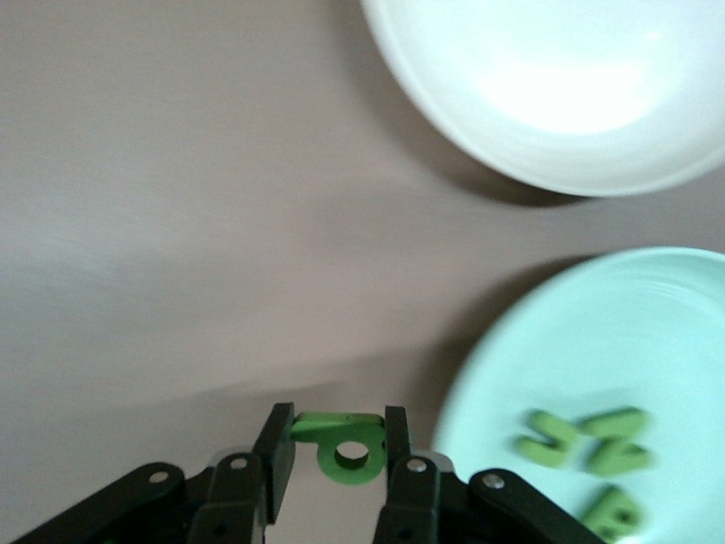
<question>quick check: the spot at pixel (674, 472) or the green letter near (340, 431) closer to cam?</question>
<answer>the green letter near (340, 431)</answer>
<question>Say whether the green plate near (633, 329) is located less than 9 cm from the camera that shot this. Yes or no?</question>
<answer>no</answer>
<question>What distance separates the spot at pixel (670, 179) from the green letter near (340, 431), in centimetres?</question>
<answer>approximately 17.3 cm</answer>
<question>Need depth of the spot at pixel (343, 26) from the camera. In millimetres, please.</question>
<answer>approximately 185 mm</answer>
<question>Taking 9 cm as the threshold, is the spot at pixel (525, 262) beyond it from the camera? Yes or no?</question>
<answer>yes</answer>
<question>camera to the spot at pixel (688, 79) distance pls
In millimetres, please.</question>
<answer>approximately 198 mm</answer>
